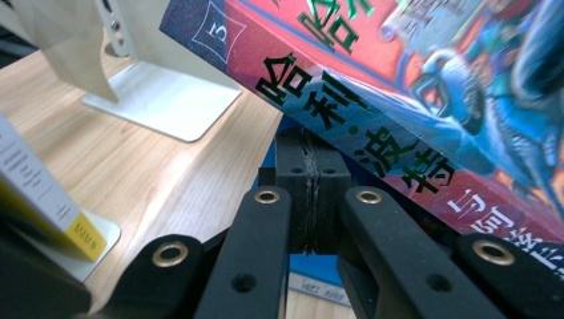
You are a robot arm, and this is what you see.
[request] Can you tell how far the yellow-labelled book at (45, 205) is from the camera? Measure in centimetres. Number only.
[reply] 13.4
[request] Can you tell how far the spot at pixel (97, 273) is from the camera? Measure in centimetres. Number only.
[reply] 17.5
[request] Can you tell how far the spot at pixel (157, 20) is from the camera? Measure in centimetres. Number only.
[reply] 27.7
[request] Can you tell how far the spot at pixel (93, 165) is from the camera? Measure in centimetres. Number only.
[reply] 22.9
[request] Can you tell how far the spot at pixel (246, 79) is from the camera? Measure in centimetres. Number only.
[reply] 9.7
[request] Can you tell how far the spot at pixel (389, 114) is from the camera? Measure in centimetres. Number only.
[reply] 9.2
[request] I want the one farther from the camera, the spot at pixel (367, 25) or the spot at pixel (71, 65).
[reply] spot at pixel (71, 65)
